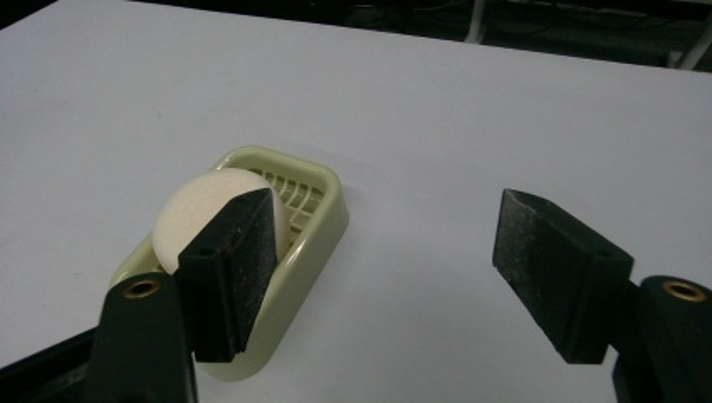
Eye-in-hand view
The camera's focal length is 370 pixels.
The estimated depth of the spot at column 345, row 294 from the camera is 203 millimetres.
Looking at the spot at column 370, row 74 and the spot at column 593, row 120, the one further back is the spot at column 370, row 74.
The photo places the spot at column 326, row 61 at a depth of 350 millimetres.
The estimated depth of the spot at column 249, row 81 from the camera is 341 millimetres.
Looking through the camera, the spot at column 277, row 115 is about 307 millimetres away.
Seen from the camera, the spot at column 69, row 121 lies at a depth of 328 millimetres.
